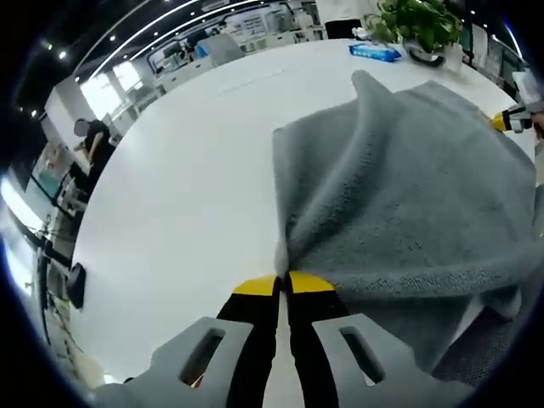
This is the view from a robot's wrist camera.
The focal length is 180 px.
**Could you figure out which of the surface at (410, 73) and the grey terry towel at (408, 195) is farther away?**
the surface at (410, 73)

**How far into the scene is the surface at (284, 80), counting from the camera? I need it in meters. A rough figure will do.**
0.34 meters

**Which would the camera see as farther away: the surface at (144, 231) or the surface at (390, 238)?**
the surface at (144, 231)

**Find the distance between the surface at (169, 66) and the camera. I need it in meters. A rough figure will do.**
3.18 meters

